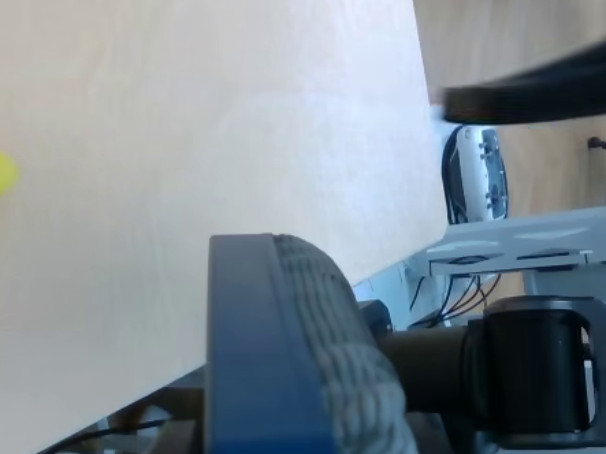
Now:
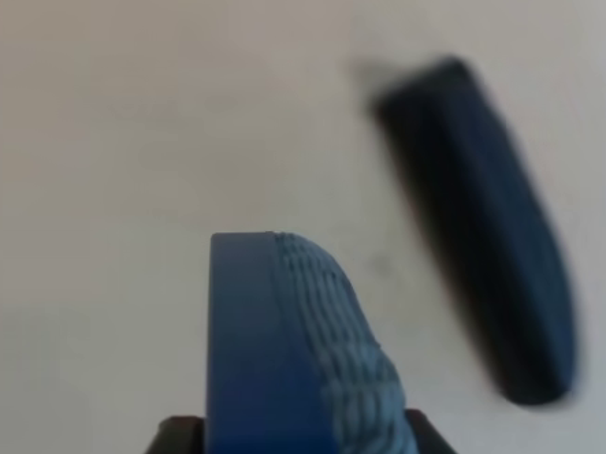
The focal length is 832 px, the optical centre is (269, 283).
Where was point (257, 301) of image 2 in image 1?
moved
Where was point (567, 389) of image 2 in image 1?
out of view
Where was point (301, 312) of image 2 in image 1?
moved
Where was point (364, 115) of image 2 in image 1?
out of view
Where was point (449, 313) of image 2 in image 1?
out of view
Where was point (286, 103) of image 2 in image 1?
out of view
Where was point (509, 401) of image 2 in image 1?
out of view
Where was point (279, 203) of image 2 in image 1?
out of view
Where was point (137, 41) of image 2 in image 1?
out of view
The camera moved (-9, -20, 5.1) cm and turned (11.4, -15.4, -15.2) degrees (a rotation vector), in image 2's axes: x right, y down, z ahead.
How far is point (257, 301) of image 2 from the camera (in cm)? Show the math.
Same point in image 1: it moved, so can't triangulate
Depth by eye ~ 11.9 cm
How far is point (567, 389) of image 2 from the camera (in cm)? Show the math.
Same point in image 1: out of view, so can't triangulate
Depth by eye ~ 41.2 cm
